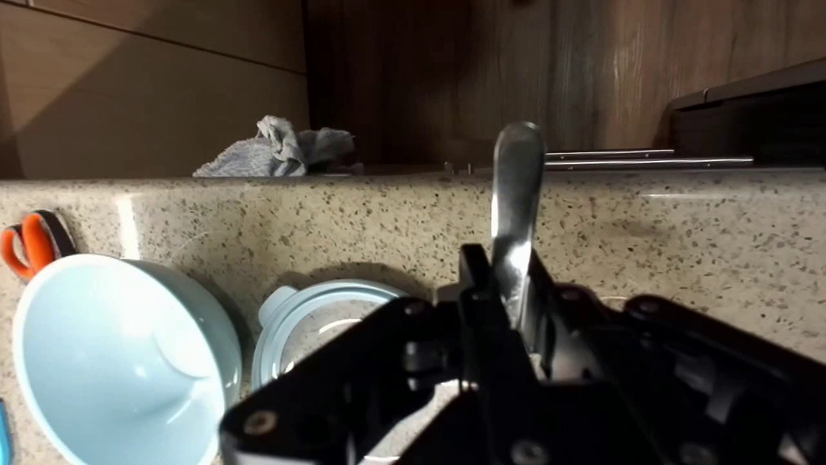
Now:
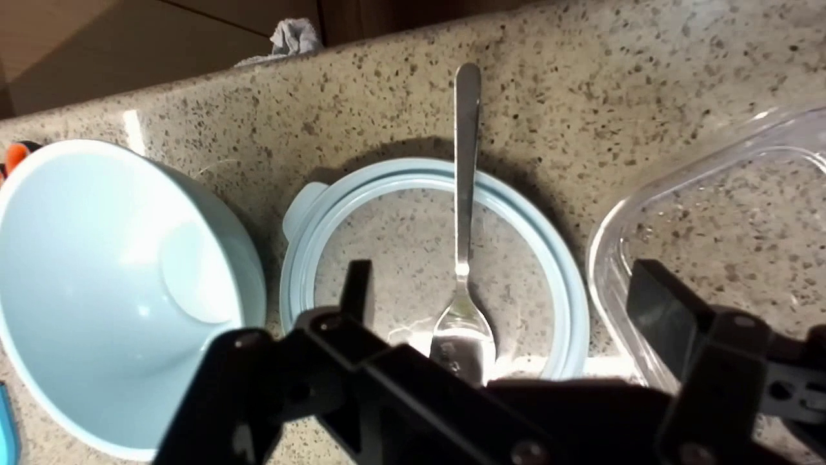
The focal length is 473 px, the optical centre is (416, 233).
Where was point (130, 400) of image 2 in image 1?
[126, 441]
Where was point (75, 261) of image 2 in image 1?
[87, 330]
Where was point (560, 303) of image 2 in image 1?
hidden
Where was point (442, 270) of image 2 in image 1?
hidden
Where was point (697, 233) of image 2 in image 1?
hidden
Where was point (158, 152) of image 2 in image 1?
[158, 236]
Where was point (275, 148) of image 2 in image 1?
[256, 250]
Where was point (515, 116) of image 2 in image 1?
[441, 260]
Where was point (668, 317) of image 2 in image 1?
on the gripper
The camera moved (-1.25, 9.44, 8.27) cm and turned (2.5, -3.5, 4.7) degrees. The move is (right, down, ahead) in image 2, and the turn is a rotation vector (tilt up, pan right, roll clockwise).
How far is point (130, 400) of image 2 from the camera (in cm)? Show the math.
Match in image 1: (126, 441)
Lens distortion: small
Corrected for the turn = (126, 441) rotated by (-2.5, 3.5, -4.7) degrees = (177, 480)
Disparity in y = 480 - 400 = 80 px
Pixels from centre = 480 - 233 = 247 px
Depth = (focal length * move down - pixels from centre * move ahead) / disparity = (473 * 9.44 - 247 * 8.27) / 80 = (4465.12 - 2042.69) / 80 = 2422.43 / 80 = 30.3 cm
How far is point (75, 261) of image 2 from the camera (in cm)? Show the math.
Match in image 1: (87, 330)
Lens distortion: small
Corrected for the turn = (87, 330) rotated by (-2.5, 3.5, -4.7) degrees = (134, 372)
Disparity in y = 372 - 261 = 111 px
Pixels from centre = 372 - 233 = 139 px
Depth = (focal length * move down - pixels from centre * move ahead) / disparity = (473 * 9.44 - 139 * 8.27) / 111 = (4465.12 - 1149.53) / 111 = 3315.59 / 111 = 29.9 cm
